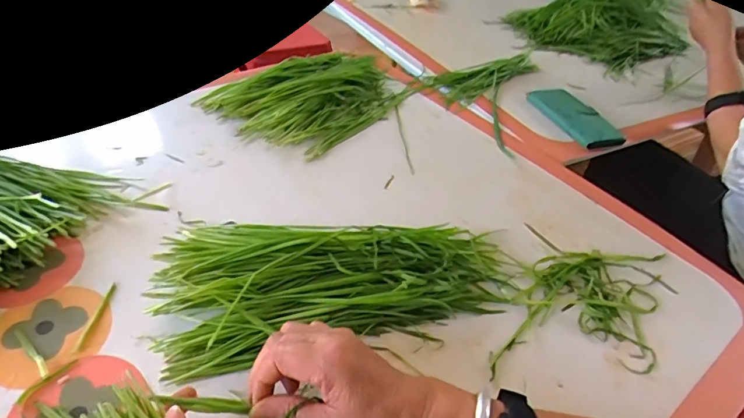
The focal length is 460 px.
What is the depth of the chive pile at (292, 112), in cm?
73.3
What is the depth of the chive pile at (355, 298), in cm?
44.8
